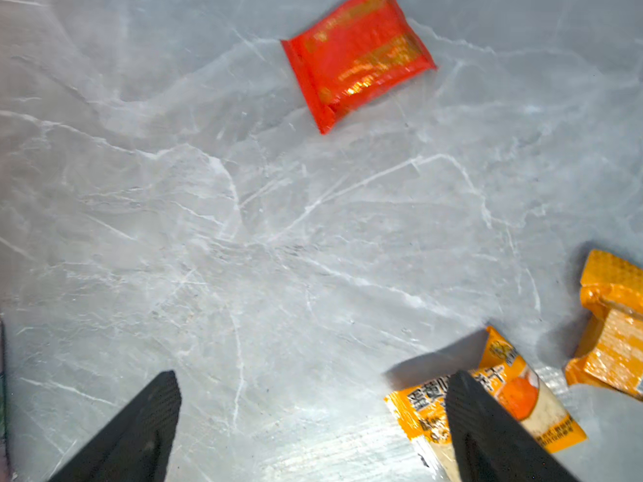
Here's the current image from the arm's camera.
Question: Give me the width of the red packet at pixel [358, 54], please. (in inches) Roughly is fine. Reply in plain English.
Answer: For the red packet at pixel [358, 54], the width is 4 in.

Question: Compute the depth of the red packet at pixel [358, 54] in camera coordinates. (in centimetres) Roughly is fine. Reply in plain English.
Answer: From the lens, the red packet at pixel [358, 54] is about 25 cm away.

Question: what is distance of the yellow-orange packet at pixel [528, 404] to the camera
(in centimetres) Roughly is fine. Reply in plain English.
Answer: The distance from the camera to the yellow-orange packet at pixel [528, 404] is 20 cm.

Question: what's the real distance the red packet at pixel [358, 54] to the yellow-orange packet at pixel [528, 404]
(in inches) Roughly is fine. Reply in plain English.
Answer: From the red packet at pixel [358, 54] to the yellow-orange packet at pixel [528, 404] it is 10 in.

